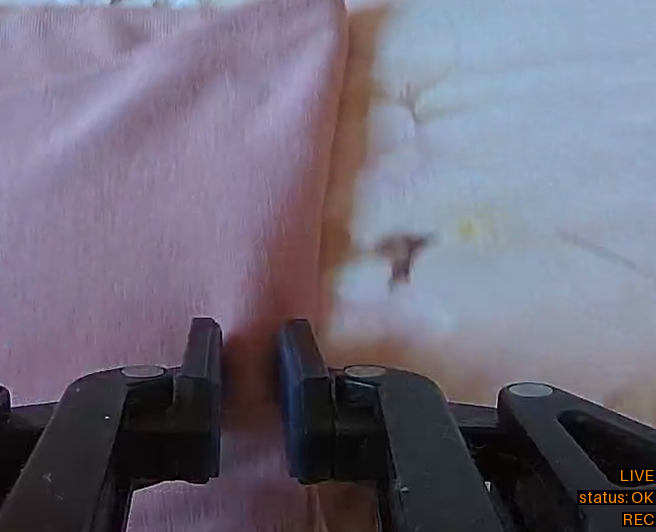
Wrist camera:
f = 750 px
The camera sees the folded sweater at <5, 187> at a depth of 20cm.
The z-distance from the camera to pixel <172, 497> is 13cm.
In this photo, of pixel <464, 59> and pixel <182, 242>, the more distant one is pixel <464, 59>.
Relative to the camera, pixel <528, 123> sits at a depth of 19cm.
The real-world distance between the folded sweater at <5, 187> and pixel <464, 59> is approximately 14cm.
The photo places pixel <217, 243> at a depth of 17cm.
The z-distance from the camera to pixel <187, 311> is 16cm.
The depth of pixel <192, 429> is 10cm.
